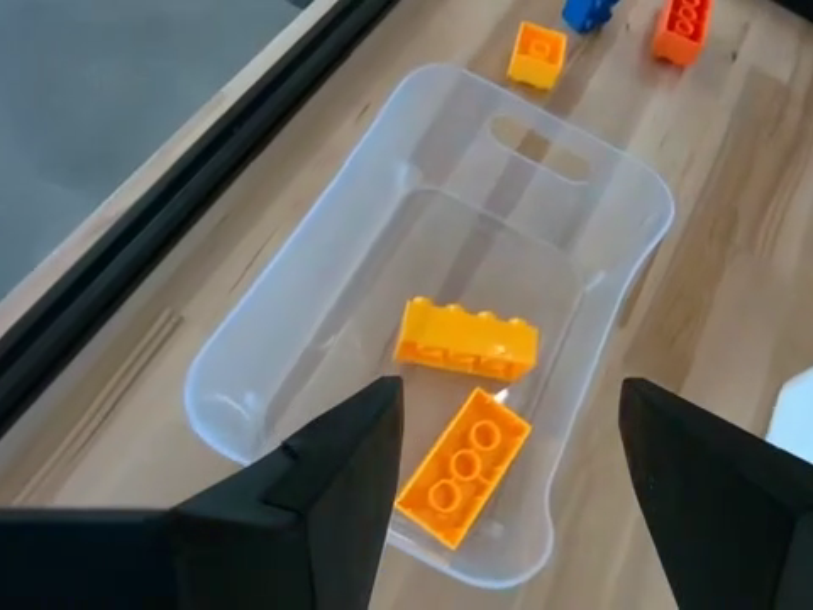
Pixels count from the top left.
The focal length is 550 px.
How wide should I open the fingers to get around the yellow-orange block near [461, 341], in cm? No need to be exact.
About 3 cm, judging by the image.
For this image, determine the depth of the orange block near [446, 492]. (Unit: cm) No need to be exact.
I'd say 24 cm.
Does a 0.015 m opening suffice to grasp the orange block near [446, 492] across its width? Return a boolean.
false
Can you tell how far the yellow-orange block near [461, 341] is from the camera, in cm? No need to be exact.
The camera is 26 cm from the yellow-orange block near [461, 341].
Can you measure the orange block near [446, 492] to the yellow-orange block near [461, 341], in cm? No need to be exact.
Just about 7 cm.
